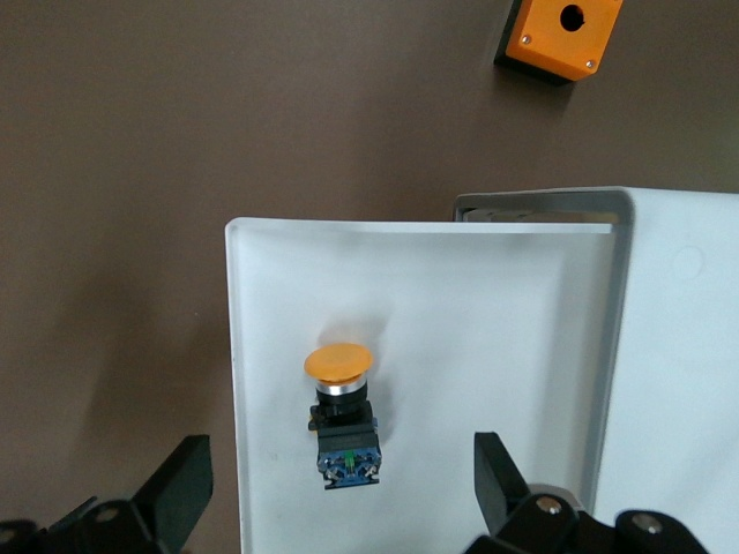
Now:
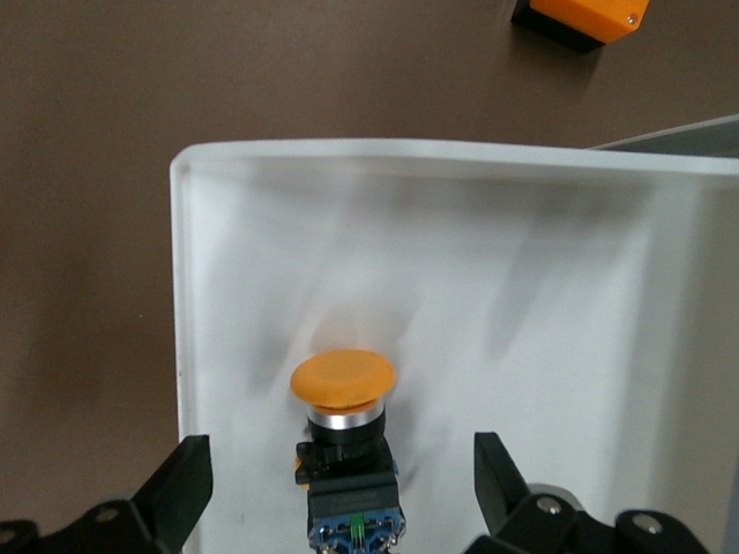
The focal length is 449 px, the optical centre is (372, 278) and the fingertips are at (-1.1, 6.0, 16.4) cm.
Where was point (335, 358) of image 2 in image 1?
[333, 349]
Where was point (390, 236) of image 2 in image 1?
[372, 268]
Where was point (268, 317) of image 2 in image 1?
[290, 322]
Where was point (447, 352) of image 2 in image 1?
[414, 344]
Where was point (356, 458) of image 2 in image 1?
[347, 414]
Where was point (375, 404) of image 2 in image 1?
[359, 378]
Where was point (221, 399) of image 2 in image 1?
[260, 376]
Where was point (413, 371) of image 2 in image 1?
[390, 356]
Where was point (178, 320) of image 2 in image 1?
[232, 325]
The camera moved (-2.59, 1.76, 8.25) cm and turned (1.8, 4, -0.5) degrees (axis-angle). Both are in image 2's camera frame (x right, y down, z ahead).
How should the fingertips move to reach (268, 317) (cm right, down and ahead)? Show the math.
Match in image 1: (290, 322)
Lens distortion: small
Without the rotation = (290, 322) rotated by (-1.8, -4, 0.5) degrees = (256, 336)
Parallax in y = 336 - 317 = 19 px
Pixels from centre = 336 - 278 = 58 px
Depth = (focal length * move down - pixels from centre * move ahead) / parallax = (449 * 1.76 - 58 * 8.25) / 19 = (790.24 - 478.5) / 19 = 311.74 / 19 = 16.4 cm
Right of the camera = (x - centre x) * depth / focal length = (268 - 372) * 16.4 / 449 = -3.8 cm
Down from the camera = (y - centre y) * depth / focal length = (317 - 278) * 16.4 / 449 = 1.4 cm
Offset = (right, down, depth) - fingertips = (-3.8, 1.4, 16.4) - (-1.1, 6.0, 16.4) = (-2.7, -4.6, 0.0) cm
Would closing now pinch that exact spot? no
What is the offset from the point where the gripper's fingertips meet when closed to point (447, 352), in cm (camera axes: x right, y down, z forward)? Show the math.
Match in image 1: (414, 344)
Lens distortion: small
Without the rotation = (414, 344) rotated by (-1.8, -4, 0.5) degrees = (382, 358)
Parallax in x = 382 - 447 = -65 px
Pixels from centre = 382 - 372 = 10 px
Depth = (focal length * move right - pixels from centre * move ahead) / parallax = (449 * (-2.59) - 10 * 8.25) / (-65) = (-1162.91 - 82.5) / (-65) = -1245.41 / (-65) = 19.2 cm
Right of the camera = (x - centre x) * depth / focal length = (447 - 372) * 19.2 / 449 = 3.2 cm
Down from the camera = (y - centre y) * depth / focal length = (352 - 278) * 19.2 / 449 = 3.2 cm
Offset = (right, down, depth) - fingertips = (3.2, 3.2, 19.2) - (-1.1, 6.0, 16.4) = (4.3, -2.8, 2.8) cm
Would closing now pinch that exact spot? no
